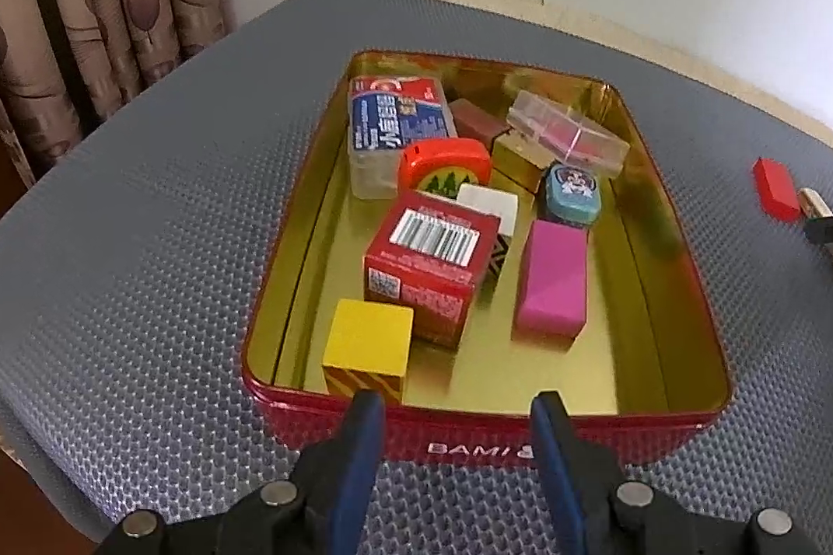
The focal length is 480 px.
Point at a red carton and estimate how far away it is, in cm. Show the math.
Position in the image: (428, 260)
Edge pixels: (368, 247), (480, 286)
Size in pixels = √((480 - 368)² + (286 - 247)²) = 119 px
Actual size ≈ 4.6 cm
Depth = focal length × actual size / size in pixels = 480 × 4.6 / 119 = 18.6 cm
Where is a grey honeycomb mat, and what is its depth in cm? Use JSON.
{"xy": [152, 242], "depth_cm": 23.2}
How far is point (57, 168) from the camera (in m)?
0.260
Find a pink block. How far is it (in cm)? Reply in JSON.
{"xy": [551, 283], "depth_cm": 22.1}
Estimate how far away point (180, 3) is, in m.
0.558
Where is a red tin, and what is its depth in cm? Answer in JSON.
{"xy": [486, 438], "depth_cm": 15.4}
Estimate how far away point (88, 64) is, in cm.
46.3
